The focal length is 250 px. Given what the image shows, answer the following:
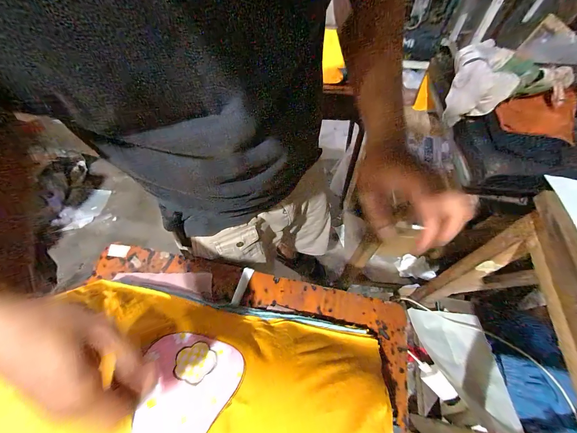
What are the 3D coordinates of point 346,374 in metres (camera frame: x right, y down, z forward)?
(0.072, 0.196, 0.308)

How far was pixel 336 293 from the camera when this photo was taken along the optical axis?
0.47 meters

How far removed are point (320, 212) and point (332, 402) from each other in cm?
50.8

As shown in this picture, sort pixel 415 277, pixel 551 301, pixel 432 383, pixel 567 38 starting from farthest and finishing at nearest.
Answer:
pixel 567 38, pixel 415 277, pixel 432 383, pixel 551 301

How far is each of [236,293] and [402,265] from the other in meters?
0.85

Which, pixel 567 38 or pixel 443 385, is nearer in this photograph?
pixel 443 385

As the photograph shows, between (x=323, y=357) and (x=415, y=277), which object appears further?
(x=415, y=277)

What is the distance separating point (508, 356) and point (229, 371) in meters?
0.57

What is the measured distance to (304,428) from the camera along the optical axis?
0.27m

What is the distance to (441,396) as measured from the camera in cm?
45.2

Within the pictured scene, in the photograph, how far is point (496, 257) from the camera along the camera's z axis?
0.38 m

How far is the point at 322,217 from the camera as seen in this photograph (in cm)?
75.8

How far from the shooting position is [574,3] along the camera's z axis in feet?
5.33

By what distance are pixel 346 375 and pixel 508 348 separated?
467 mm

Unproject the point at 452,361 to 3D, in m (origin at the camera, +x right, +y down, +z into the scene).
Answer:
(0.332, 0.293, 0.501)

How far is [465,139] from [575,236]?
1.036 feet

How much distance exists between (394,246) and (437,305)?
1.954ft

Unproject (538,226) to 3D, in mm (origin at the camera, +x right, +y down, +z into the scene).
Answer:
(304, 13, 301)

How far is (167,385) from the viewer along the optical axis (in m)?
0.28

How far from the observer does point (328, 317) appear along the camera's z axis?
44.4cm

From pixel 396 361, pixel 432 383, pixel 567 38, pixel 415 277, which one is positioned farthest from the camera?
pixel 567 38

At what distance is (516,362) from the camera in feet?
1.65
